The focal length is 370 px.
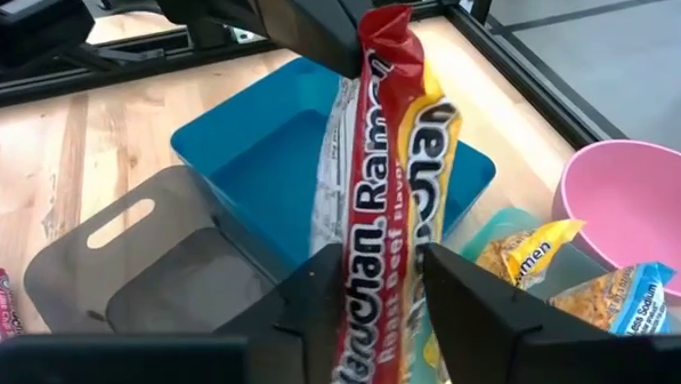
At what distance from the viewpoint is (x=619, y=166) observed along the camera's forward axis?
0.343 meters

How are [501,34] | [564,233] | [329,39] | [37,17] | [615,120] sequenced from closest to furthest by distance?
[329,39] → [37,17] → [564,233] → [615,120] → [501,34]

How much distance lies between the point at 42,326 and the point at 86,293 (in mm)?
56

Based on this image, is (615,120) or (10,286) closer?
(10,286)

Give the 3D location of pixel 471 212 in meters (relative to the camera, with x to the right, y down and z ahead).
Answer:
(0.133, 0.020, 0.372)

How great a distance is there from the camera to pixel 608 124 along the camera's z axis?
160.1 cm

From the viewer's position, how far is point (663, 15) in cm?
209.6

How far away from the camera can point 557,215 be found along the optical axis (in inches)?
11.89

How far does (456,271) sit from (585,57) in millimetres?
2293

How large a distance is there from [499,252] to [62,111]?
1.716ft

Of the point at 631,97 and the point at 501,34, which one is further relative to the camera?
the point at 501,34

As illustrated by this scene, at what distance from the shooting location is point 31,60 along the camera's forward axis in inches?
4.86

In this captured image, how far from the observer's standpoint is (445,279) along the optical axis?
0.086 m

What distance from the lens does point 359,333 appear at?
9.9 cm

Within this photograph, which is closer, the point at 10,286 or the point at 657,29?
the point at 10,286

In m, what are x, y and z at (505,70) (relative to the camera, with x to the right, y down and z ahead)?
(0.222, -0.163, 0.490)

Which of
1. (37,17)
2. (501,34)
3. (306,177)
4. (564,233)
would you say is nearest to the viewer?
(37,17)

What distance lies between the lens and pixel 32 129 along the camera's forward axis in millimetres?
443

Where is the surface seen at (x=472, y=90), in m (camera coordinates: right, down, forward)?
(0.173, -0.132, 0.479)

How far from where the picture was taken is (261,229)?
286 mm

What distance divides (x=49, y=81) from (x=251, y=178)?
307 millimetres

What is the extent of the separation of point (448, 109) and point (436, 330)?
5.6cm

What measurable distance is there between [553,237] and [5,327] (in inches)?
15.86
